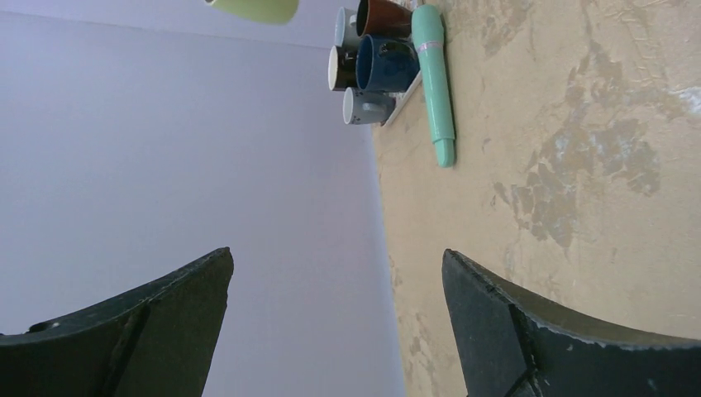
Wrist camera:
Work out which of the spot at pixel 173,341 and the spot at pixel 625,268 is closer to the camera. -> the spot at pixel 173,341
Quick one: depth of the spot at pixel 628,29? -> 26.0 cm
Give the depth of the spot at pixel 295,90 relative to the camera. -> 85.7 cm
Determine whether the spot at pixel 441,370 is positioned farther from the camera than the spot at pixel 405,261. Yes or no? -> no
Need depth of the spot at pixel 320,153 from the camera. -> 81.6 cm
